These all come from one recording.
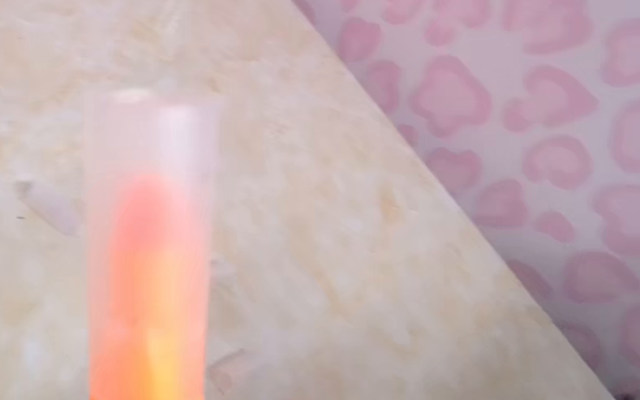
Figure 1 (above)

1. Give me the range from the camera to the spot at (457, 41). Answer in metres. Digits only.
0.717
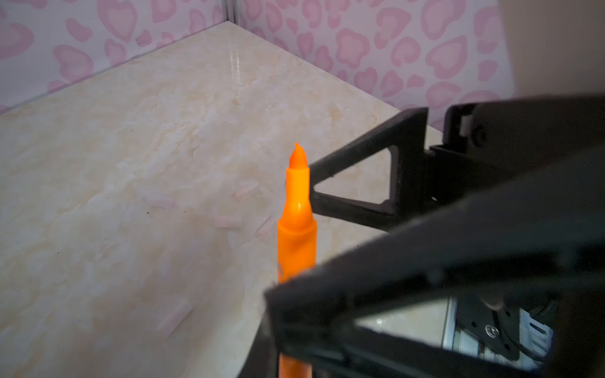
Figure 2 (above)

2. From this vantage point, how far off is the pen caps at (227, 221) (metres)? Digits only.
0.300
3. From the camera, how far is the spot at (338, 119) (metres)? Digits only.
0.450
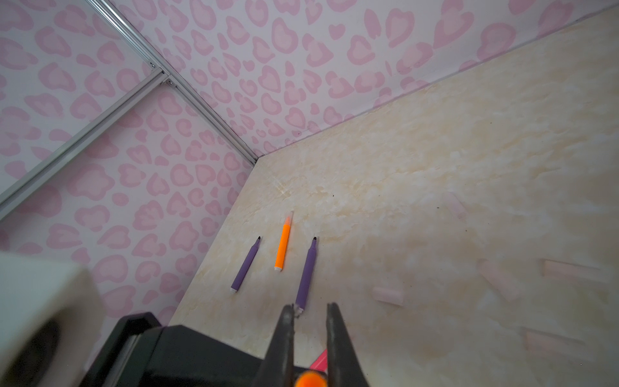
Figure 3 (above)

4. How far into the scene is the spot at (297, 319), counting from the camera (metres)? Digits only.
0.333
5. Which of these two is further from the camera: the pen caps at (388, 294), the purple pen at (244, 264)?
purple pen
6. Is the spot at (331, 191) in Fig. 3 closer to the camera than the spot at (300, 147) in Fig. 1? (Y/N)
Y
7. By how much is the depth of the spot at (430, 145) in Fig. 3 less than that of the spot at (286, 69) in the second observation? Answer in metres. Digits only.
0.139
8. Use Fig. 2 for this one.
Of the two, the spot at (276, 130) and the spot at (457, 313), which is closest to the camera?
spot at (457, 313)
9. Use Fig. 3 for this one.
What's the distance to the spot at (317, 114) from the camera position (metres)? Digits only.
0.673
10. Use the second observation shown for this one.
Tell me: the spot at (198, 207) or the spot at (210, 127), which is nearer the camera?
spot at (198, 207)
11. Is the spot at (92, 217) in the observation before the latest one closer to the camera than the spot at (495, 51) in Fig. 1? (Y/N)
Y
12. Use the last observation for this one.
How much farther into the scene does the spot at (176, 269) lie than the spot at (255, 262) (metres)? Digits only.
0.185
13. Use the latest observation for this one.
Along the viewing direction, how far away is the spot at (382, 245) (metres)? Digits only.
0.325
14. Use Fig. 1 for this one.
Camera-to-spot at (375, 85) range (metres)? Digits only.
0.769
